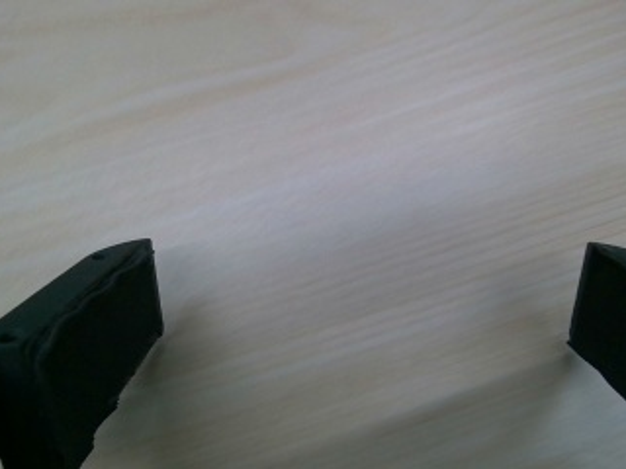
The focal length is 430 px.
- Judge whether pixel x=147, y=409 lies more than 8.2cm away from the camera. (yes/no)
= yes
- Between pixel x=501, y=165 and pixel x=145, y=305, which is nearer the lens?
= pixel x=145, y=305
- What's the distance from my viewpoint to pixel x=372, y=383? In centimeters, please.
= 11.9
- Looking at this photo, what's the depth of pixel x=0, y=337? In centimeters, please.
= 5.9
